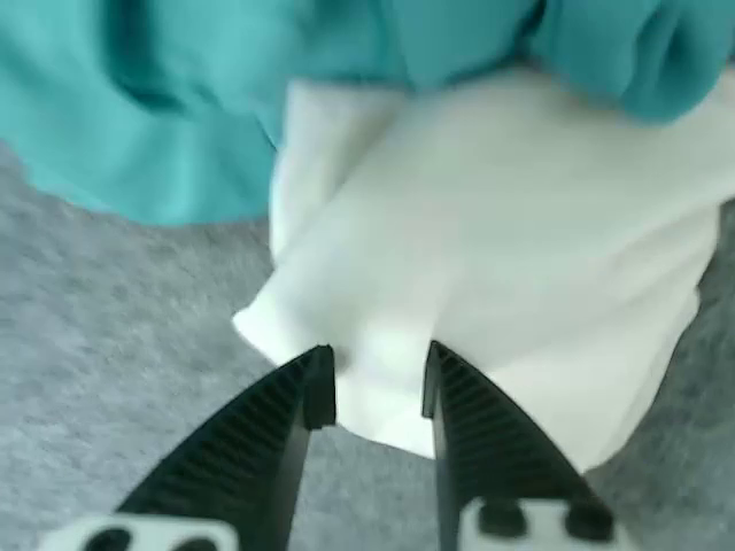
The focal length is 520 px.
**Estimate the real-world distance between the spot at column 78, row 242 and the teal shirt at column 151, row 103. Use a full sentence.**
In the real scene, the spot at column 78, row 242 and the teal shirt at column 151, row 103 are separated by 5.9 cm, point to point.

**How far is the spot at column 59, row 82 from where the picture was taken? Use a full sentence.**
From the lens, the spot at column 59, row 82 is about 12.3 cm away.

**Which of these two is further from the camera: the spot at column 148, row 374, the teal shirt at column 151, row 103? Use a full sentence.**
Of the pair the spot at column 148, row 374 and the teal shirt at column 151, row 103, the one farther out is the spot at column 148, row 374.

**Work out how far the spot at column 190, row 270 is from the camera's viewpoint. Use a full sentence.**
Along the camera's viewing axis, the spot at column 190, row 270 is 17.0 cm out.

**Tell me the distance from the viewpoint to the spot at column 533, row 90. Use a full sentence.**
From where the picture was taken, the spot at column 533, row 90 is about 12.4 cm away.

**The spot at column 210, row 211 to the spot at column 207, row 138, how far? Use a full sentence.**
As the crow flies, the spot at column 210, row 211 to the spot at column 207, row 138 is 2.3 cm.

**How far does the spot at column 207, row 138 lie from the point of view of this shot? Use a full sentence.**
The distance from the camera to the spot at column 207, row 138 is 13.7 cm.

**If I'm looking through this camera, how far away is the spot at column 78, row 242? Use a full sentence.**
The spot at column 78, row 242 lies at roughly 16.1 cm from the camera.

